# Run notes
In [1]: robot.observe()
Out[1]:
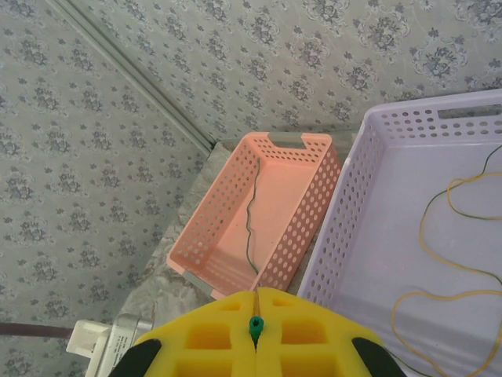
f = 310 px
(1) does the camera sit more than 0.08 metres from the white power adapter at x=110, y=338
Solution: Yes.
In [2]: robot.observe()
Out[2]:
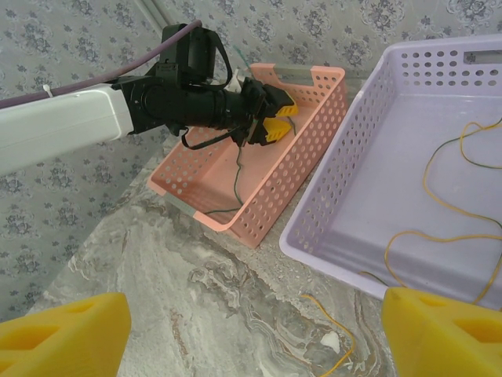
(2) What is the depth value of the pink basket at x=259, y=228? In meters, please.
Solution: 0.414 metres.
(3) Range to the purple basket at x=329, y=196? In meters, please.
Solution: 0.377 metres.
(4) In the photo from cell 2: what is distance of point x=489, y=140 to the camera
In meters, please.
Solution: 0.368 metres.
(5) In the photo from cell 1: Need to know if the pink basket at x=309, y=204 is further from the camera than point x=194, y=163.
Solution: No.
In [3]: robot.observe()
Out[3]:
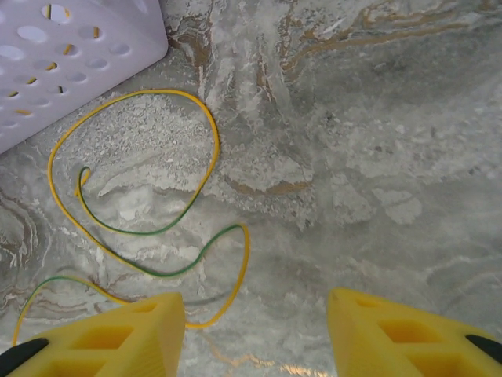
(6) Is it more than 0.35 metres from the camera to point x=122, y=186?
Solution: No.
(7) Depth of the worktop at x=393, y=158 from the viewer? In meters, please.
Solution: 0.112 metres.
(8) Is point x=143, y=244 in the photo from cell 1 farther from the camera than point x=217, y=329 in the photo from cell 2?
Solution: Yes.
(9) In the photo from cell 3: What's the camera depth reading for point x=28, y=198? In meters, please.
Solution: 0.196 metres.
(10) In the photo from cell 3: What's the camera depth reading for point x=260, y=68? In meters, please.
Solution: 0.136 metres.
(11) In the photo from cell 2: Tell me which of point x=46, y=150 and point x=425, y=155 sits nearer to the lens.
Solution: Point x=46, y=150.
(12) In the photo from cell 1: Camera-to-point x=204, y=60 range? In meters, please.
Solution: 0.611 metres.
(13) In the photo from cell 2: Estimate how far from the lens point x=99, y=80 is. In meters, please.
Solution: 0.337 metres.
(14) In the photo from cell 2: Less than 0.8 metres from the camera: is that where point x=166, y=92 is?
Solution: Yes.
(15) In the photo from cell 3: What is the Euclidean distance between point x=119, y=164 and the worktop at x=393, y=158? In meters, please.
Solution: 0.135 metres.
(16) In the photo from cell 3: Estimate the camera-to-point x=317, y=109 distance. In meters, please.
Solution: 0.124 metres.
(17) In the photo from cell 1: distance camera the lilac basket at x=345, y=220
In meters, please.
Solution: 0.418 metres.
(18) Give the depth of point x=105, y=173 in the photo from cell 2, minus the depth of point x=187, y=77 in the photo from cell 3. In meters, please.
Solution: 0.544 metres.
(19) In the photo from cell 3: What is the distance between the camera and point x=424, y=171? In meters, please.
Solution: 0.107 metres.
